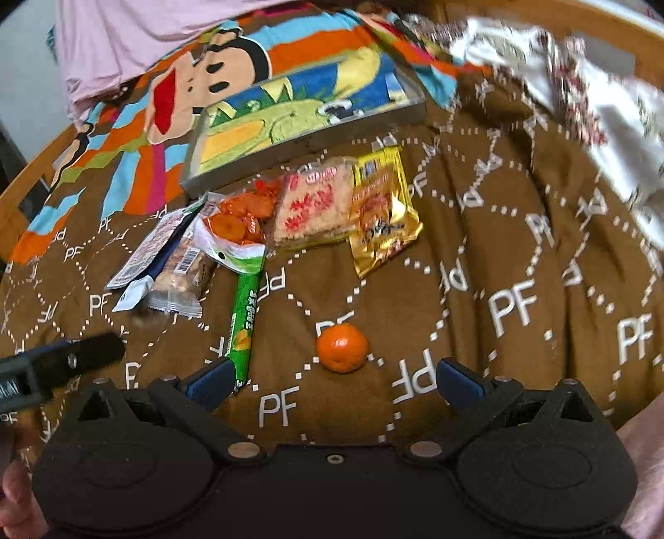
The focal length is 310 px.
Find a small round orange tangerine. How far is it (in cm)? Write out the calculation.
Position in the image: (342, 347)
Opposite edges: (318, 357), (368, 340)
Size in pixels = sqrt((368 - 318)**2 + (357 - 340)**2) = 53 px
Real size ~ 3.4 cm
Depth = focal length * real size / size in pixels = 310 * 3.4 / 53 = 19.9 cm
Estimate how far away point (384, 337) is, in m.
0.207
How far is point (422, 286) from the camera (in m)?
0.216
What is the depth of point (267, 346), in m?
0.226
